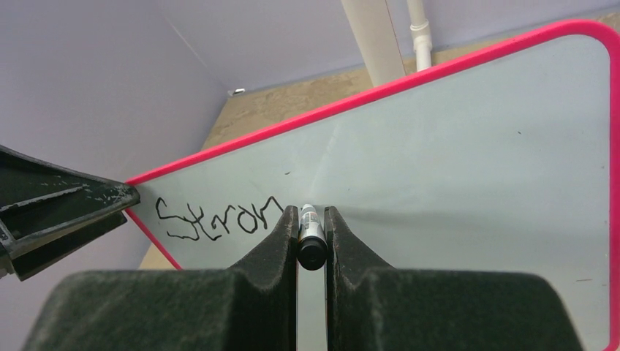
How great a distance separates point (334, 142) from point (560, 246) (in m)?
0.166

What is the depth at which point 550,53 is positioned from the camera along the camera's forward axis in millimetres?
154

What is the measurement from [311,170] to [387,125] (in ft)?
0.196

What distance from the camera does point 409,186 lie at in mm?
208

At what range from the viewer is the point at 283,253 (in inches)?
3.53

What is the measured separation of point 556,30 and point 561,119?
0.153 ft

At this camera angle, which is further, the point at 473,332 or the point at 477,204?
the point at 477,204

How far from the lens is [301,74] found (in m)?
0.774

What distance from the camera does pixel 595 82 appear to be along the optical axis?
0.512 feet

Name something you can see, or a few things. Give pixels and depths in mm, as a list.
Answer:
- white marker [310, 233]: 116 mm

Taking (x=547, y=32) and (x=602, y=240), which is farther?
(x=602, y=240)

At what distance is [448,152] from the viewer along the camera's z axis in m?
0.190

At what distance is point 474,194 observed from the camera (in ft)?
0.661

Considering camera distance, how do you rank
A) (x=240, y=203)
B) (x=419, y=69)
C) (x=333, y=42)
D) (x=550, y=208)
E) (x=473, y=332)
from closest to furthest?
(x=473, y=332)
(x=550, y=208)
(x=240, y=203)
(x=419, y=69)
(x=333, y=42)

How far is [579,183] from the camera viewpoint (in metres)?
0.184

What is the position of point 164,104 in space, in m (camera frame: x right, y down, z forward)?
(-0.349, -0.172, 0.726)

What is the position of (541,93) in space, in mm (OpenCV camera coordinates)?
(117, -45, 164)

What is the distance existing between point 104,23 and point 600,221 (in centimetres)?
80.2
